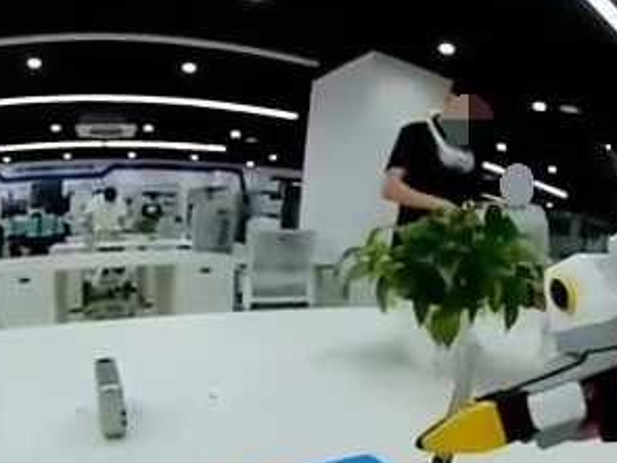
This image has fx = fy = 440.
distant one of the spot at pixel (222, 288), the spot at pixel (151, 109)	spot at pixel (151, 109)
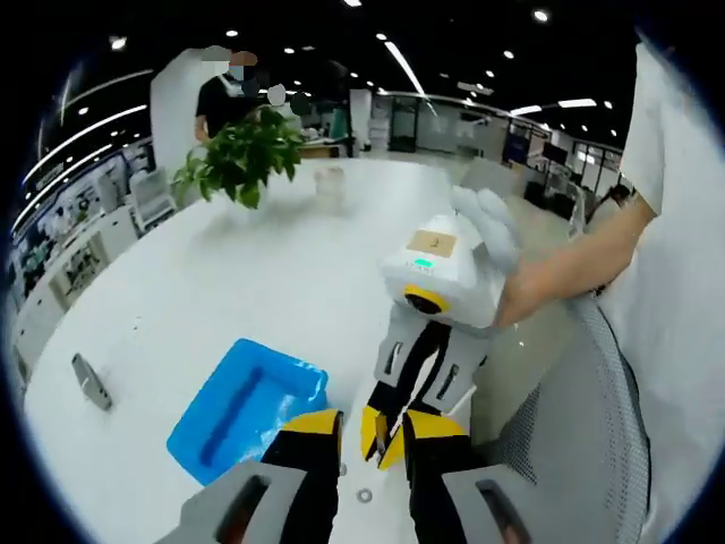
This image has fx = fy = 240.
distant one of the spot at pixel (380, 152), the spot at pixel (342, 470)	spot at pixel (380, 152)
